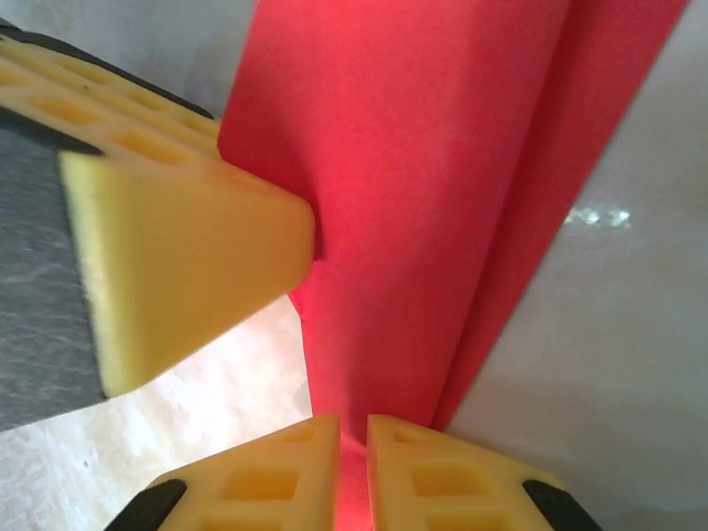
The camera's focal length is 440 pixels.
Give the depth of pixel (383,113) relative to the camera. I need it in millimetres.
76 mm from the camera.

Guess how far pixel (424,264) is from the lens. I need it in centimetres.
The camera is 7.8 cm from pixel (424,264).

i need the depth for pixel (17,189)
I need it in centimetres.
The depth is 3.9 cm.

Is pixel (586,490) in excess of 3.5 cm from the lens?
Yep.

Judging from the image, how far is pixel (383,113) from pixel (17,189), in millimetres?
They're about 55 mm apart.

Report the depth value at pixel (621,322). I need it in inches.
Looks like 2.5 in.

